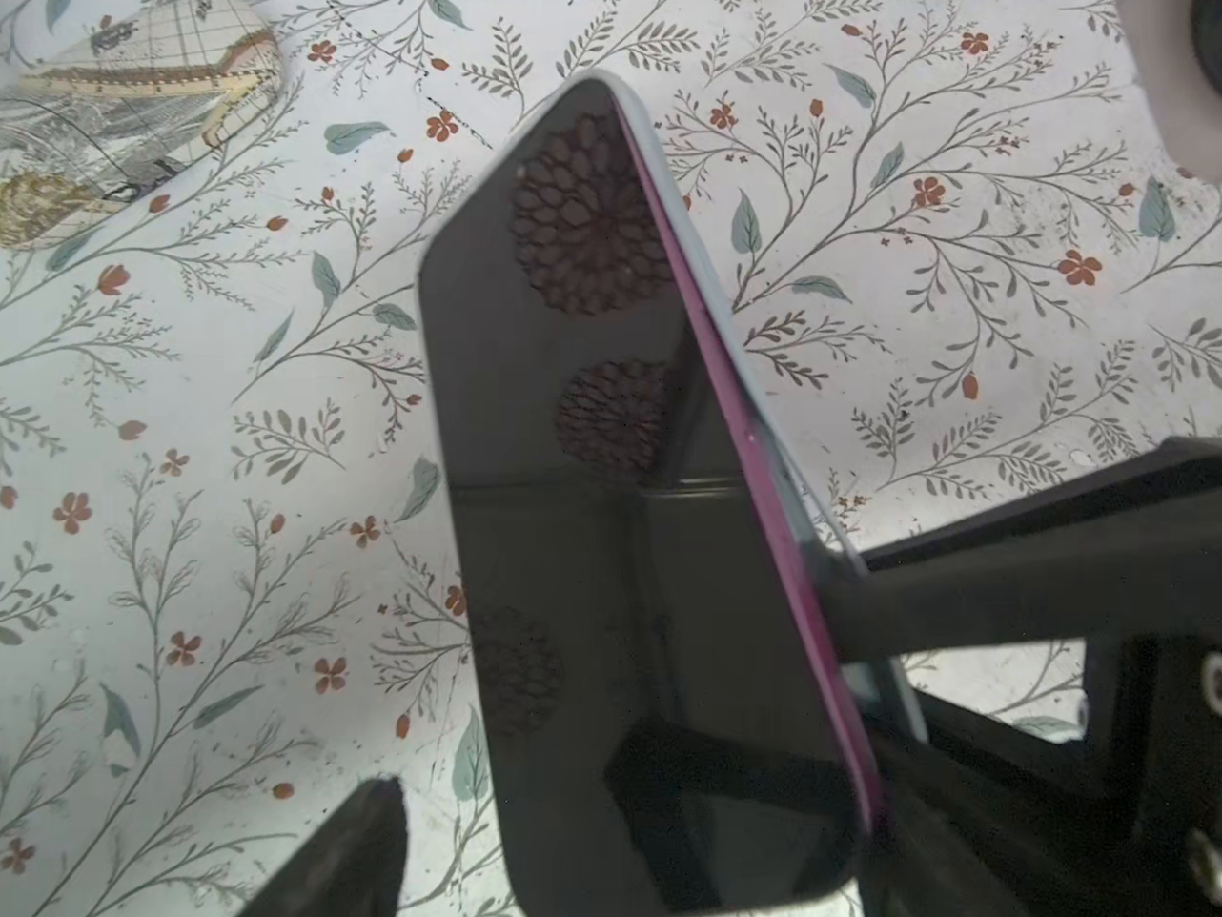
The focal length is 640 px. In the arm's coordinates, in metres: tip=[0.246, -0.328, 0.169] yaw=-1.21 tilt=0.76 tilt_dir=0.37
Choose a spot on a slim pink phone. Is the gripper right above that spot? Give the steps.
Slim pink phone: at (684, 777)
Going straight down, the gripper lands at: (639, 795)
Error right in the picture: about 0.007 m
Error up in the picture: about 0.003 m
Picture right, in the arm's axes = (cos(yaw), sin(yaw)) = (cos(-1.21), sin(-1.21)) = (0.353, -0.936)
Picture up, in the arm's axes = (-sin(yaw), cos(yaw)) = (0.936, 0.353)
Move = error right * picture right + error up * picture up = 0.007 * (0.353, -0.936) + 0.003 * (0.936, 0.353) = (0.005, -0.005) m
New position = tip + move = (0.246, -0.328) + (0.005, -0.005) = (0.251, -0.333) m
Length of the move = sqrt(0.005^2 + (-0.005)^2) = 0.007 m
Lined up (within 0.02 m)? 0.007 < 0.02, so yes
